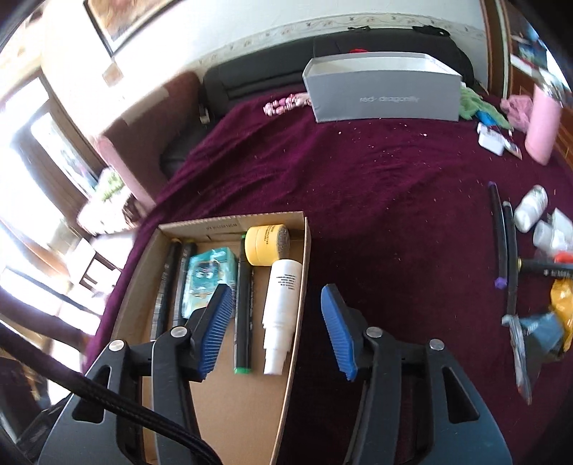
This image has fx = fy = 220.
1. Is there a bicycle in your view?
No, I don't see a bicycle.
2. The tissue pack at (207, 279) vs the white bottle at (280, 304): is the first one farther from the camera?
yep
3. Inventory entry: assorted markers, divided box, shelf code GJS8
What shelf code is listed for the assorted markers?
GJS8
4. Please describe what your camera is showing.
My gripper is over a dark maroon surface, with a compartmented box holding markers and a white bottle on the left, a grey box at the back, and pens and assorted small items on the right.
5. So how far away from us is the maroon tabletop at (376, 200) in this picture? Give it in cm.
22.8 centimetres
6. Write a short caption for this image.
Robot gripper fingers above a maroon-covered table with a divided box of pens and other small items.
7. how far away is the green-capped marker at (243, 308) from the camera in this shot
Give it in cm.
19.0 centimetres
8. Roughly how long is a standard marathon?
A standard marathon is about 42.2 kilometres long.
